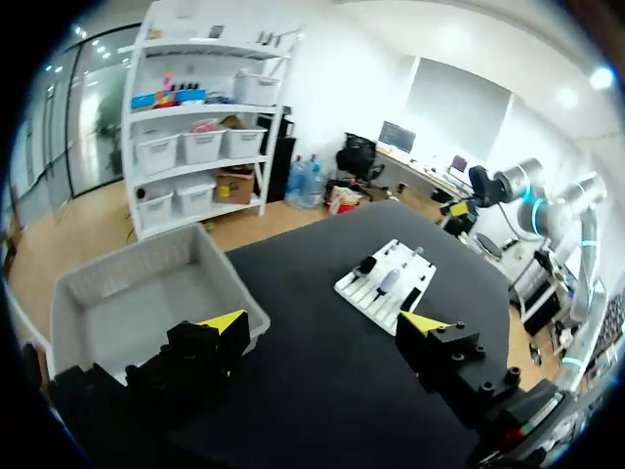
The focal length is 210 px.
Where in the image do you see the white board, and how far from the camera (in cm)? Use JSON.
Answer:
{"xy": [362, 293], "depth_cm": 39.4}

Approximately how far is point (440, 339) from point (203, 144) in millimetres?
1483

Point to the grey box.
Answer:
[97, 284]

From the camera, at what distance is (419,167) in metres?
2.314

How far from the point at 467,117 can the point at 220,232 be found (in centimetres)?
328.5

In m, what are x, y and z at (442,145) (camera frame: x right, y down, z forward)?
(1.708, -1.323, 2.333)

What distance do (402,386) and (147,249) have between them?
0.490m

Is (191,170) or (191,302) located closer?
(191,302)

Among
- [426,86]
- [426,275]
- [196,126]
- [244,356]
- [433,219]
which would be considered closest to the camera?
[244,356]

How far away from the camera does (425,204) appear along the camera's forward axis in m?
1.420

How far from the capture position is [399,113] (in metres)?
2.602

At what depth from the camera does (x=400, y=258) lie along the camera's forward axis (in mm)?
528

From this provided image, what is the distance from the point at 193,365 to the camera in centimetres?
5.4

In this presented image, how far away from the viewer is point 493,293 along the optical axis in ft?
1.654

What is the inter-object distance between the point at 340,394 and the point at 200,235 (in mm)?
344

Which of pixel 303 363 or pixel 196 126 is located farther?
pixel 196 126

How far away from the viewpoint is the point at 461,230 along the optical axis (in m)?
2.136

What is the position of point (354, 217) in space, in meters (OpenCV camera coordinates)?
(0.107, -0.069, 0.667)

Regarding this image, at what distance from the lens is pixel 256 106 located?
1206 mm
